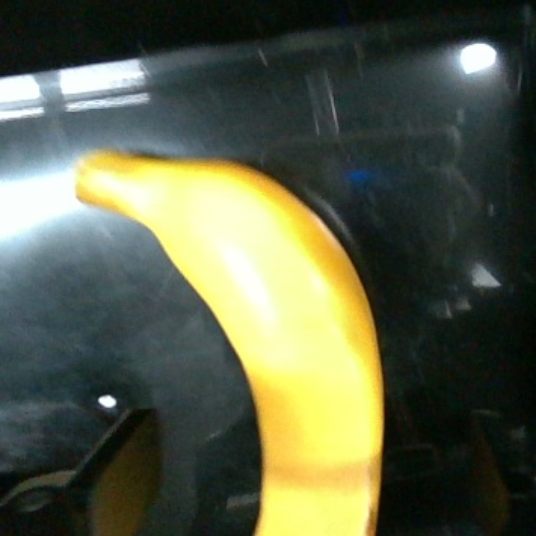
Q: Could you tell me the side and height adjustment to line the gripper up with the banana at (277, 280)? Answer in cm.
A: Left: 0.8 centimetres, then up: 5.0 centimetres
